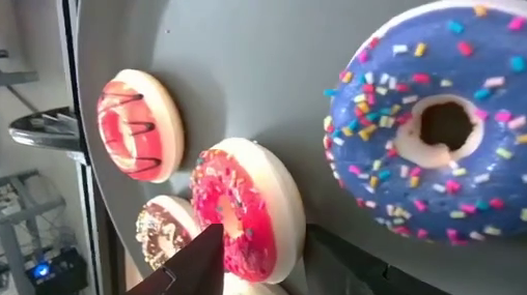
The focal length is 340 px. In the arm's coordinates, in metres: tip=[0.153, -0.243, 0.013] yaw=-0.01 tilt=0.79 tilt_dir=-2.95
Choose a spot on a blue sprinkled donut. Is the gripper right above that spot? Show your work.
Blue sprinkled donut: pixel (464, 65)
Spot straight below the gripper: (270, 241)
Offset right in the picture ≈ 0.038 m
Offset up in the picture ≈ 0.059 m
Picture right, in the arm's axes = (cos(yaw), sin(yaw)) = (cos(-0.01), sin(-0.01)) = (1.000, -0.010)
Picture up, in the arm's axes = (-sin(yaw), cos(yaw)) = (0.010, 1.000)
Move = offset right × picture right + offset up × picture up = 0.038 × (1.000, -0.010) + 0.059 × (0.010, 1.000) = (0.039, 0.059) m
New position = tip + move = (0.153, -0.243) + (0.039, 0.059) = (0.192, -0.184) m
Distance to move = √(0.039² + 0.059²) = 0.071 m
Lined up (within 0.02 m)? 0.071 ≥ 0.02, so no
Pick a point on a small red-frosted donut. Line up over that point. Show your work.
Small red-frosted donut: pixel (141, 134)
Spot straight below the gripper: (270, 241)
Offset right in the picture ≈ -0.064 m
Offset up in the picture ≈ 0.021 m
Picture right, in the arm's axes = (cos(yaw), sin(yaw)) = (cos(-0.01), sin(-0.01)) = (1.000, -0.010)
Picture up, in the arm's axes = (-sin(yaw), cos(yaw)) = (0.010, 1.000)
Move = offset right × picture right + offset up × picture up = -0.064 × (1.000, -0.010) + 0.021 × (0.010, 1.000) = (-0.064, 0.022) m
New position = tip + move = (0.153, -0.243) + (-0.064, 0.022) = (0.089, -0.221) m
Distance to move = √((-0.064)² + 0.022²) = 0.068 m
Lined up before moving (within 0.02 m)? 0.068 ≥ 0.02, so no
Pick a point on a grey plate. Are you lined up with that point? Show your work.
Grey plate: pixel (245, 56)
Spot straight below the gripper: (270, 241)
Offset right in the picture ≈ -0.024 m
Offset up in the picture ≈ 0.053 m
Picture right, in the arm's axes = (cos(yaw), sin(yaw)) = (cos(-0.01), sin(-0.01)) = (1.000, -0.010)
Picture up, in the arm's axes = (-sin(yaw), cos(yaw)) = (0.010, 1.000)
Move = offset right × picture right + offset up × picture up = -0.024 × (1.000, -0.010) + 0.053 × (0.010, 1.000) = (-0.023, 0.053) m
New position = tip + move = (0.153, -0.243) + (-0.023, 0.053) = (0.130, -0.190) m
Distance to move = √((-0.023)² + 0.053²) = 0.058 m
Lined up (within 0.02 m)? 0.058 ≥ 0.02, so no
